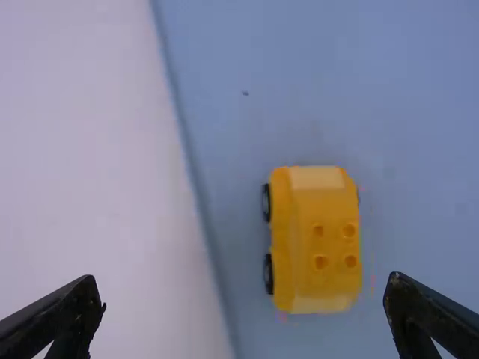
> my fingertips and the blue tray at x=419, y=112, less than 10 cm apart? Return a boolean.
false
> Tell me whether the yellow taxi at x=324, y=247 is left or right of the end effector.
right
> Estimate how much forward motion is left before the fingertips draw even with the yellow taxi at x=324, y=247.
5.9 cm
